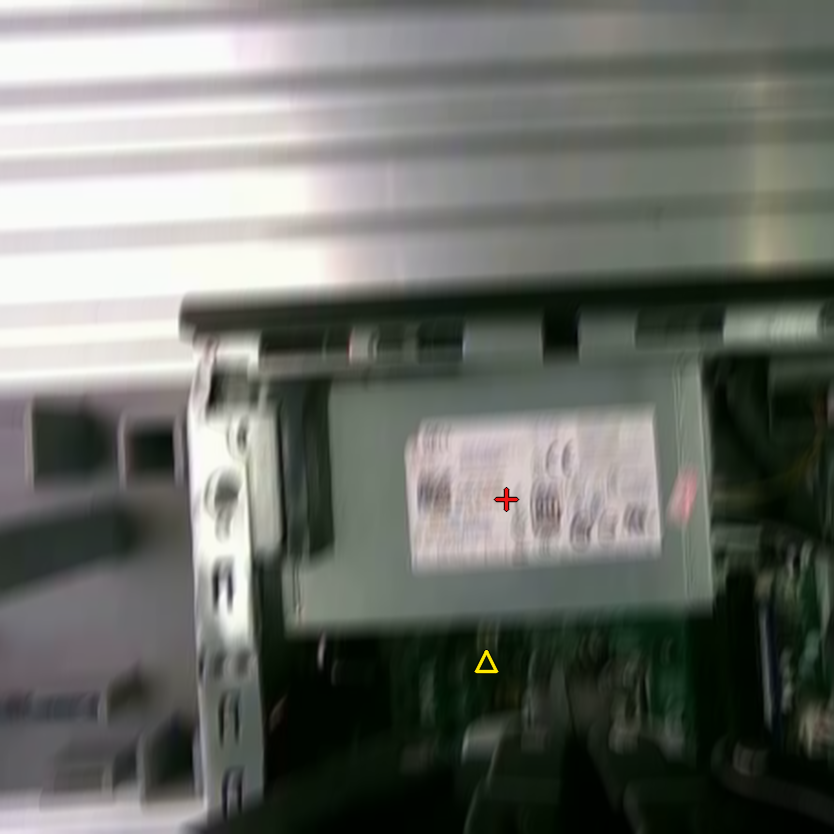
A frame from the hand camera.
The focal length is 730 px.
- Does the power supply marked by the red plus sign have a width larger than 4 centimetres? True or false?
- True
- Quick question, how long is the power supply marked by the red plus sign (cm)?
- 11.2 centimetres
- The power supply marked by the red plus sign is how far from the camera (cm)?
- 22.3 centimetres
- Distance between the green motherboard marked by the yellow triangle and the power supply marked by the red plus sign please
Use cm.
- 16.8 centimetres
